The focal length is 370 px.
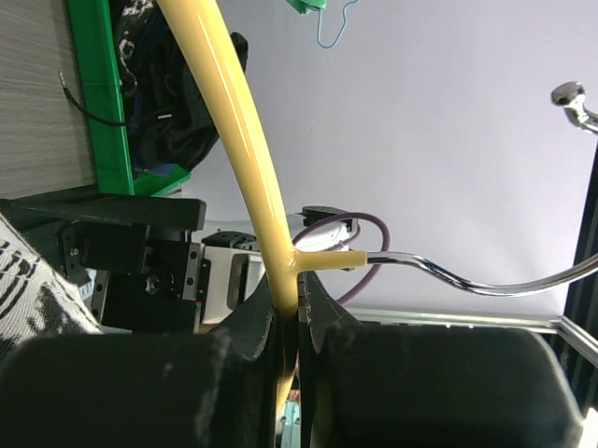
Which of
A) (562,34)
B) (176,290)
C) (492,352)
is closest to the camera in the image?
(492,352)

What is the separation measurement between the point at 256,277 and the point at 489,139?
2.341 ft

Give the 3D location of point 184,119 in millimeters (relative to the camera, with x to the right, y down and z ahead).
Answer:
(-171, -157, 540)

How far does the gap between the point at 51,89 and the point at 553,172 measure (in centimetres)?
92.7

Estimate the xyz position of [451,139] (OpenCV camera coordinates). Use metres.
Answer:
(0.329, -0.187, 0.791)

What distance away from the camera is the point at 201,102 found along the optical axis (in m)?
0.535

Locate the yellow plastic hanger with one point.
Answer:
(238, 122)

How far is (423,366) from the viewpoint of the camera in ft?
0.107

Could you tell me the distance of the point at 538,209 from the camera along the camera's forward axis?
80.8 cm

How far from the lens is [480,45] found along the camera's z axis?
2.427ft

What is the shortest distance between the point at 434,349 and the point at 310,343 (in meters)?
0.041

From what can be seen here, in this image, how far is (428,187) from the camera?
0.821 m

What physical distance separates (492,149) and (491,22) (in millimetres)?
253

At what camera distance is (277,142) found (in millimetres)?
830

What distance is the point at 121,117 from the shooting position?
20.23 inches

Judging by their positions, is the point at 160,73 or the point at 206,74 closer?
the point at 206,74

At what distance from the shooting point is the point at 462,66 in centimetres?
75.3

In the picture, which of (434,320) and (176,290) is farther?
(434,320)
